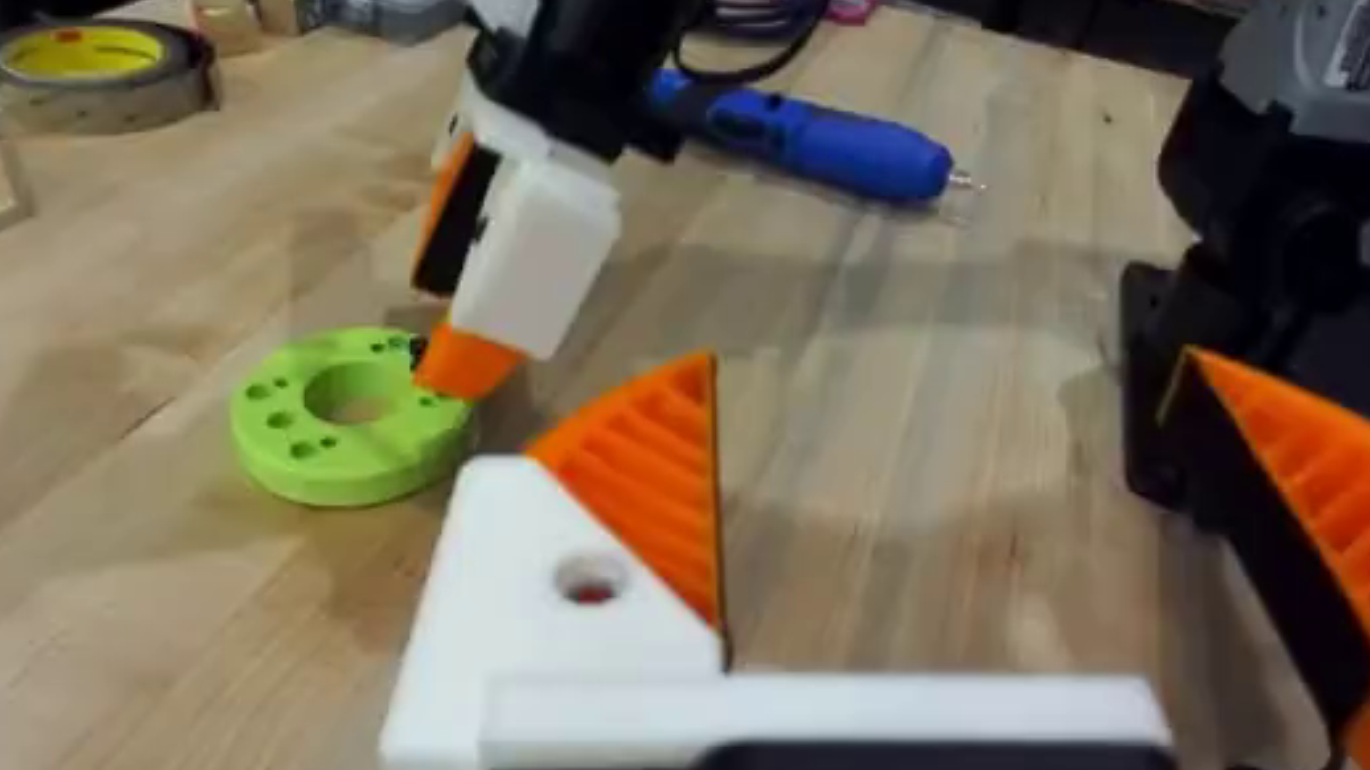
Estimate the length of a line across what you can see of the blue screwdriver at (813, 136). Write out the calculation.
Physical span ≈ 4.3 cm
Endpoints: (804, 176), (821, 107)
Apparent span = √((821 - 804)² + (176 - 107)²) = 71 px
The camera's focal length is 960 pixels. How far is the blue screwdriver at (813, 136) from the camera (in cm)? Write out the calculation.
Depth = focal length · physical span / apparent span = 960 · 4.3 / 71 = 58.1 cm
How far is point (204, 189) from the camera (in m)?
0.508
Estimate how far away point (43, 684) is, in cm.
28.7
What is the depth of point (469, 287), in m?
0.311
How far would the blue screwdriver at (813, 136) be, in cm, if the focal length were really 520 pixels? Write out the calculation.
Depth = focal length · physical span / apparent span = 520 · 4.3 / 71 = 31.5 cm
